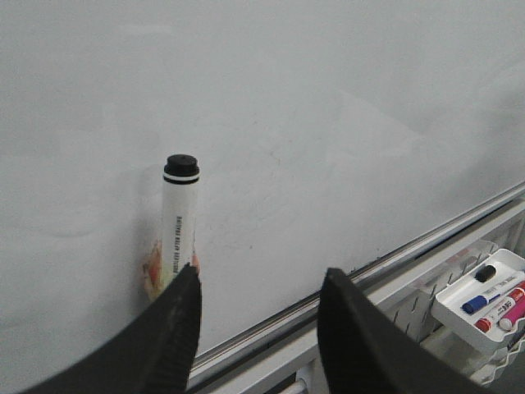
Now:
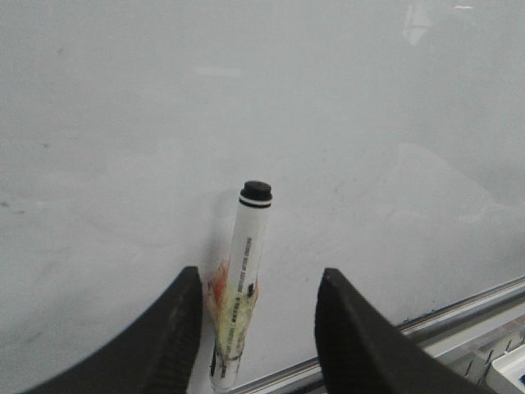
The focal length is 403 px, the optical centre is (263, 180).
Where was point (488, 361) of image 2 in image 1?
[432, 295]
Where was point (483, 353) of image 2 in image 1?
[428, 288]
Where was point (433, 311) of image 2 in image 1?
[378, 258]
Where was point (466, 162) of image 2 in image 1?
[401, 111]
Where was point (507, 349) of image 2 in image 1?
[449, 281]
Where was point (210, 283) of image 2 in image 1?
[145, 266]
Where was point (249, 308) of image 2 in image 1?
hidden
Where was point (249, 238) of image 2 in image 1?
[179, 217]
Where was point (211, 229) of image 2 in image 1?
[138, 209]
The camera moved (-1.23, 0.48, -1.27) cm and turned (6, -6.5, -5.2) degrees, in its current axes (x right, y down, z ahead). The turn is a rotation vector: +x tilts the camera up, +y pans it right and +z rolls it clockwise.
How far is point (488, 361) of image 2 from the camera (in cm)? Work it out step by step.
Same point in image 1: (432, 295)
Lens distortion: small
Corrected for the turn = (432, 295) rotated by (-6, 6.5, 5.2) degrees = (482, 369)
Disparity in y = 369 − 361 = 8 px, too small to triangulate
Depth ≈ 48.4 cm
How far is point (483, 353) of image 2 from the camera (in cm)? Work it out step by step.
Same point in image 1: (428, 288)
Lens distortion: small
Corrected for the turn = (428, 288) rotated by (-6, 6.5, 5.2) degrees = (478, 361)
Disparity in y = 361 − 353 = 8 px, too small to triangulate
Depth ≈ 46.8 cm
